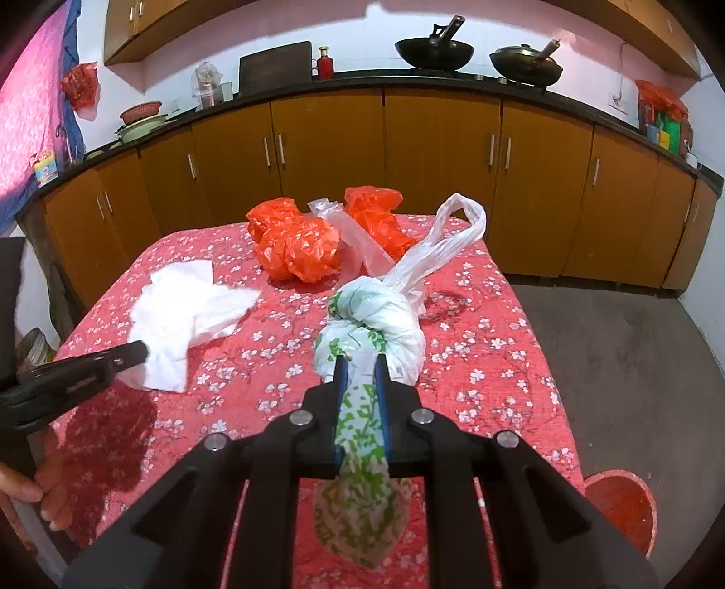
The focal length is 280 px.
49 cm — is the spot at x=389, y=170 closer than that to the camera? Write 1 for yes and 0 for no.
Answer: 0
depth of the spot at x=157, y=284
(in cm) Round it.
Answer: 27 cm
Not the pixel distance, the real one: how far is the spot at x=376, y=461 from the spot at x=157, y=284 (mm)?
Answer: 323 mm
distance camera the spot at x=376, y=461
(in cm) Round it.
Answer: 7 cm
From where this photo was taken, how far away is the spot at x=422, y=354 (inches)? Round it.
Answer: 6 in
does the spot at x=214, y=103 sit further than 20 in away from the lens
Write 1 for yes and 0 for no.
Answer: 1
